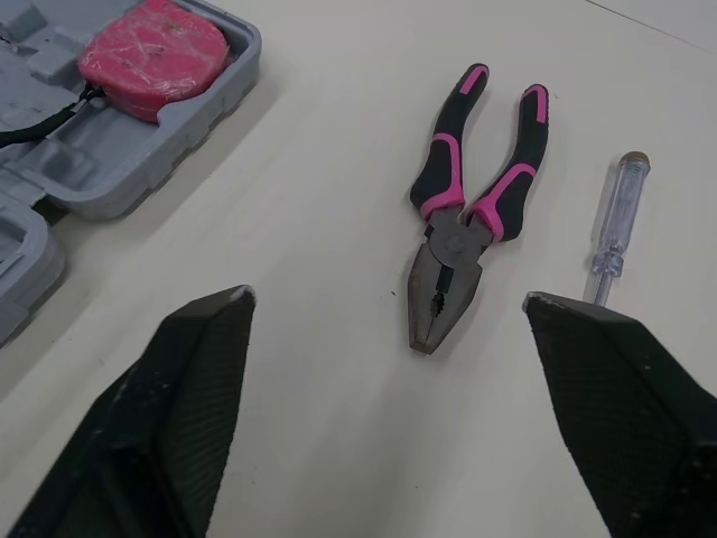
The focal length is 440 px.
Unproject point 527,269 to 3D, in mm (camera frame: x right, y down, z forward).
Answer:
(75, -1, 193)

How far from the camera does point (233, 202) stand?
192 millimetres

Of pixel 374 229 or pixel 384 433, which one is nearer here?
pixel 384 433

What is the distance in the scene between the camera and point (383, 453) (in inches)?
6.16

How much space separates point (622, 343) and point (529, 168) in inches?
5.89

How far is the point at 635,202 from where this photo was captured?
0.681 ft

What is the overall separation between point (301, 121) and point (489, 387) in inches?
5.88

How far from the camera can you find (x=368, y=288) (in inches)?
7.20

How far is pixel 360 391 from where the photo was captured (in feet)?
0.541

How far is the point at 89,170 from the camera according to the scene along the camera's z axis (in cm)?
18.3

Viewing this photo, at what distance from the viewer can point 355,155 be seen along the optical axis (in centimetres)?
21.1

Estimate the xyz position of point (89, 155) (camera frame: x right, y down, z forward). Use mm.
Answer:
(-115, -50, 187)

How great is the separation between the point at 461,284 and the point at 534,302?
7.7cm

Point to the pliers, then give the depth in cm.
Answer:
(457, 238), 18.1 cm

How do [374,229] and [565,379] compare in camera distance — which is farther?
[374,229]

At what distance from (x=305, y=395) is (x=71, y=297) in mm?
96

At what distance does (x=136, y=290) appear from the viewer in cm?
16.9

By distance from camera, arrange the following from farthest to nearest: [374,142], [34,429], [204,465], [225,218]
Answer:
[374,142] > [225,218] > [34,429] > [204,465]
